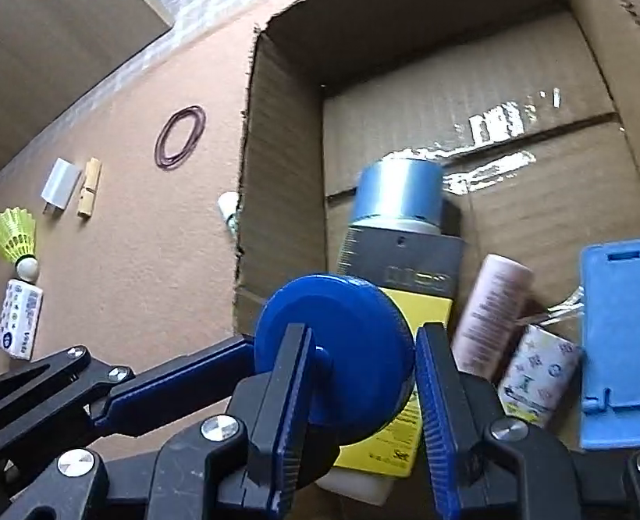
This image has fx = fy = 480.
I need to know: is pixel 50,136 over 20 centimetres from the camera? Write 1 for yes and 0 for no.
1
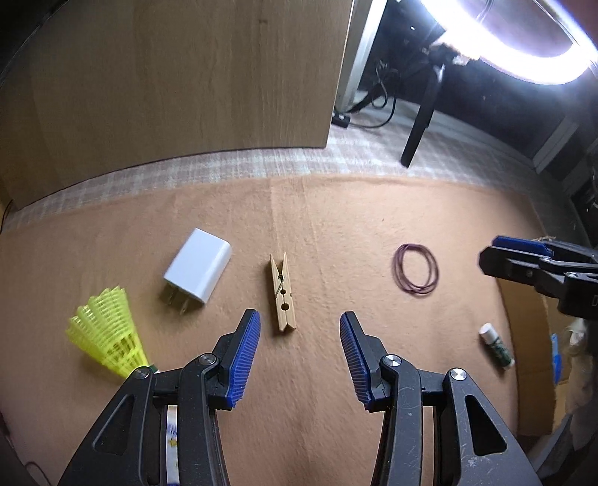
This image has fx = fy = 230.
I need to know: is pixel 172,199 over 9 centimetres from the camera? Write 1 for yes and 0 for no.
1
